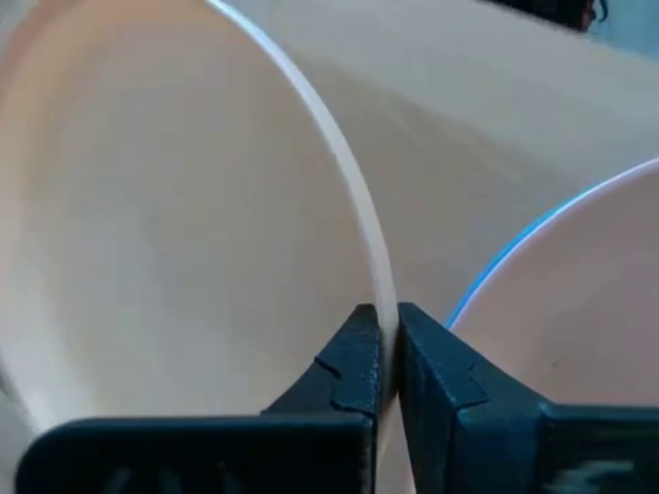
What's the camera depth reading for pixel column 206, row 397?
[A] 14 cm
[B] 21 cm
[C] 7 cm
[D] 10 cm
[A]

How far is pixel column 117, row 233 from where the picture was taken?
[A] 28 cm
[B] 16 cm
[C] 47 cm
[B]

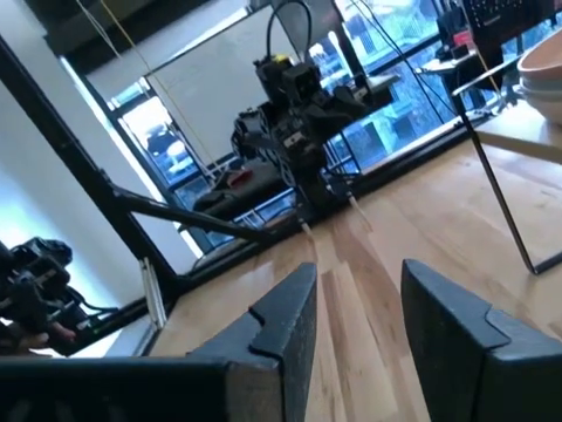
What's the camera depth reading for pixel column 501, row 143?
[A] 18 cm
[B] 26 cm
[C] 13 cm
[D] 36 cm
[B]

How far is pixel column 149, row 178 from where the picture was taken?
[A] 204 cm
[B] 729 cm
[C] 386 cm
[C]

